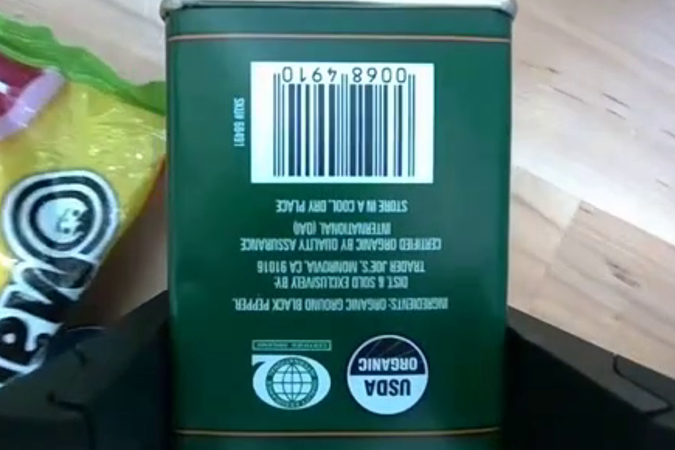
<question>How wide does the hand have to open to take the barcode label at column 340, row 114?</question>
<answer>1.8 cm</answer>
